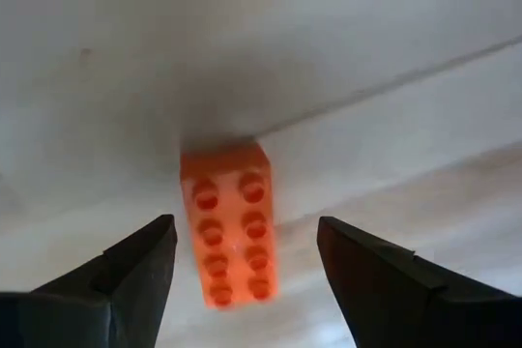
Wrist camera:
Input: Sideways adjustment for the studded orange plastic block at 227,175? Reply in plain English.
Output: The lateral shift required before the jaws line up with the studded orange plastic block is 0.009 meters left.
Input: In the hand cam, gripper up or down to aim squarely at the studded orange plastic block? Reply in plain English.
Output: To line up on the studded orange plastic block, the camera view shows the gripper should go up.
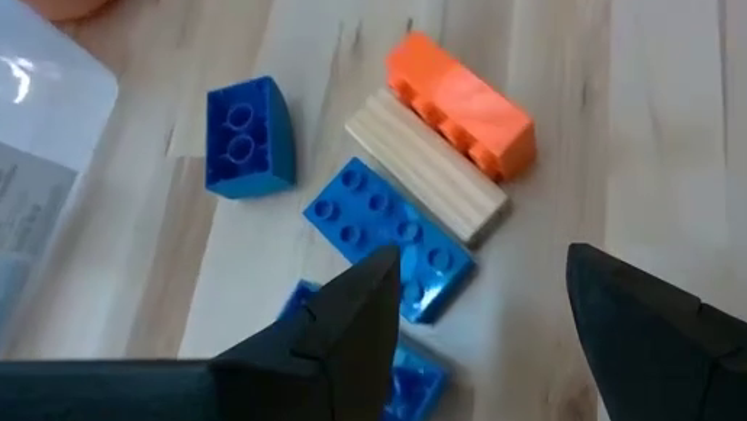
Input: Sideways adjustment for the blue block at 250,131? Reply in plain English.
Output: The lateral shift required before the jaws line up with the blue block at 250,131 is 0.094 meters left.
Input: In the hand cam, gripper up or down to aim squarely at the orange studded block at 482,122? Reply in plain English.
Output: To line up on the orange studded block at 482,122, the camera view shows the gripper should go up.
